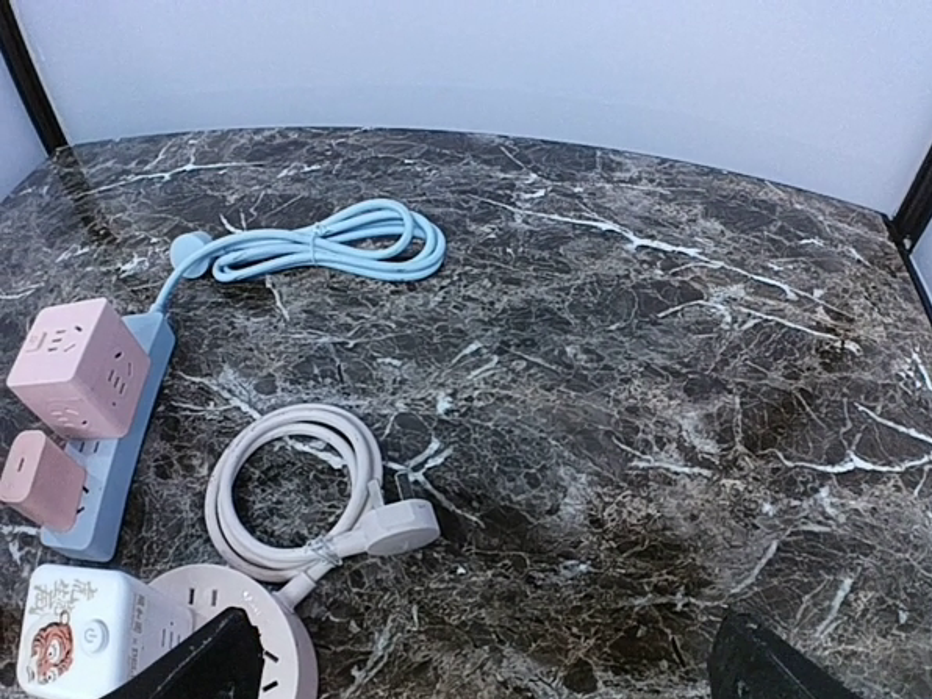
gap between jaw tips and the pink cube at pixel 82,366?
~25.6 centimeters

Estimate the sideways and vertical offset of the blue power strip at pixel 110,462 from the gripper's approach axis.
left: 21.8 centimeters, down: 6.7 centimeters

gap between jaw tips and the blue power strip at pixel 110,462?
~27.0 centimeters

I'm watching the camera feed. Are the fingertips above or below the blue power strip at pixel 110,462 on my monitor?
below

